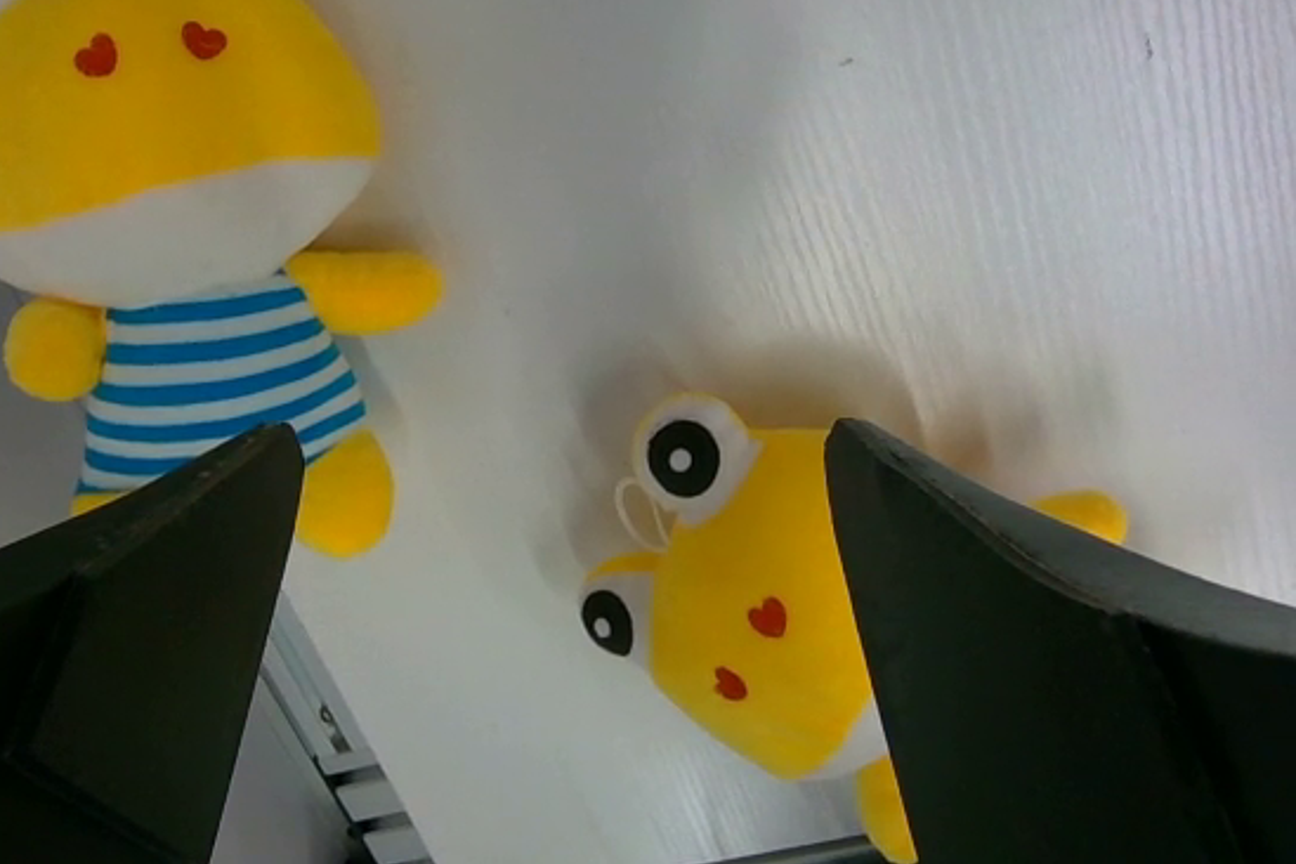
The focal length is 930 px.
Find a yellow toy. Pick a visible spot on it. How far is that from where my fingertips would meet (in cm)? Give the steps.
Where the fingertips would meet: at (558, 446), depth ≈ 14.9 cm
Yellow toy: at (154, 135), depth ≈ 23.0 cm
Ahead = object depth − fingertip depth = 23.0 − 14.9 = 8.1 cm
Right of the fingertips ≈ -10.1 cm
Down from the fingertips ≈ -6.7 cm
Total distance = √(ahead² + right² + down²) = √(8.1² + (-10.1)² + (-6.7)²) = 14.6 cm
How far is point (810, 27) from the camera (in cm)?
27.8
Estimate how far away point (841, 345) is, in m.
0.311
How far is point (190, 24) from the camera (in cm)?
23.4
